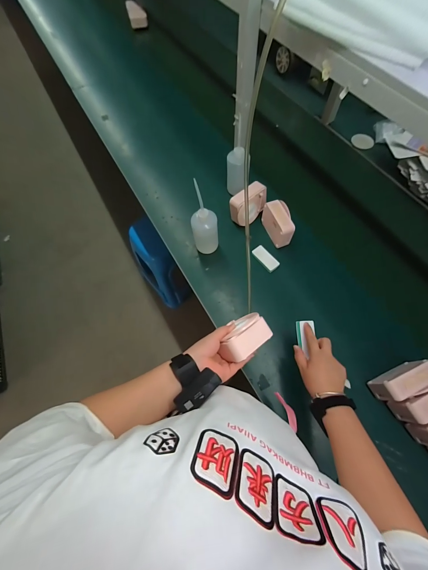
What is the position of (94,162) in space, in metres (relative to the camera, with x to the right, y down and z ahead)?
(-1.033, -1.060, 2.174)

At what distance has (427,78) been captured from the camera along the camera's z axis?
425 mm

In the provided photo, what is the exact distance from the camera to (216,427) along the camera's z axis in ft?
0.845

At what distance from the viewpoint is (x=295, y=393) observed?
0.647 meters

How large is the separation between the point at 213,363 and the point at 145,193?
729 mm

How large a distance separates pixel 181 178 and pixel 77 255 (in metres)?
0.978

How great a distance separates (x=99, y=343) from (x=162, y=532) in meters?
1.433

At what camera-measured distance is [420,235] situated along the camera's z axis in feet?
2.943

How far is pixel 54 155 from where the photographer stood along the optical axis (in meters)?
2.023

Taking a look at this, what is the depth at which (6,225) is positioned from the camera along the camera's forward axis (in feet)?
5.791

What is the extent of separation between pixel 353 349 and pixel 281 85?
128.1 cm

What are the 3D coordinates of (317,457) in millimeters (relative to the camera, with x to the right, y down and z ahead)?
(236, 397, 578)

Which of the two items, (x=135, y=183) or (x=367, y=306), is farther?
(x=135, y=183)

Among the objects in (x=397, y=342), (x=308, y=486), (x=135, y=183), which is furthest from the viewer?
(x=135, y=183)

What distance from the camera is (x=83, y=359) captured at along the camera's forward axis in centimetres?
141.5

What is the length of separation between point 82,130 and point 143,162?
161.9 cm

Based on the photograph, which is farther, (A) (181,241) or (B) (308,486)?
(A) (181,241)

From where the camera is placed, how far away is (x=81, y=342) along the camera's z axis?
143.7cm

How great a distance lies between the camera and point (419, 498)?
1.800ft

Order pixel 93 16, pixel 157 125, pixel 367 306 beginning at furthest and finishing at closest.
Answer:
pixel 93 16, pixel 157 125, pixel 367 306

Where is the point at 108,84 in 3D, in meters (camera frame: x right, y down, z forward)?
(-0.617, -1.174, 1.470)

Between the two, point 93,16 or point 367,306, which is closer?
point 367,306

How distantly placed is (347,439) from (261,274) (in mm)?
481
